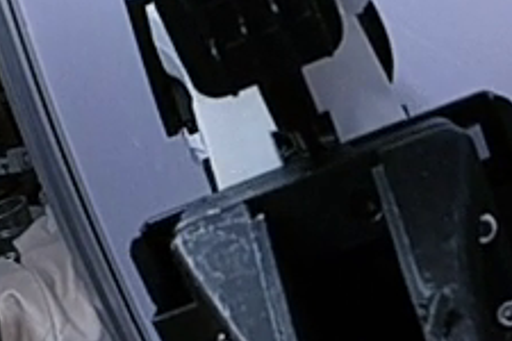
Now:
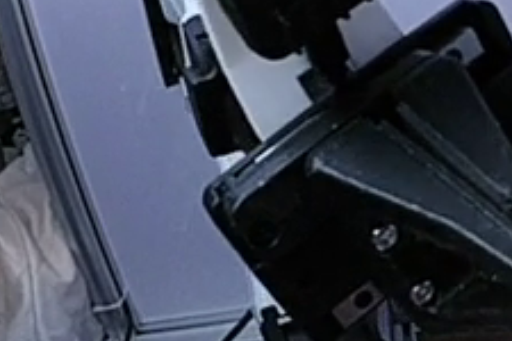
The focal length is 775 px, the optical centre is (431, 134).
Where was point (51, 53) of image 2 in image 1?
[63, 111]
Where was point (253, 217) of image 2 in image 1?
moved
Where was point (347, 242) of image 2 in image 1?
moved
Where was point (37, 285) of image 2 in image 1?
out of view
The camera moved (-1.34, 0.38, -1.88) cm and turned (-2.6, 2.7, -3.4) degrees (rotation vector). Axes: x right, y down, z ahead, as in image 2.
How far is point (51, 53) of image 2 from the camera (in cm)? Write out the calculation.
Same point in image 1: (63, 111)
Lens distortion: too large to triangulate
Depth ≈ 67.4 cm
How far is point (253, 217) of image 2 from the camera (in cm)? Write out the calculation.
Same point in image 1: it moved, so can't triangulate
Depth ≈ 18.9 cm
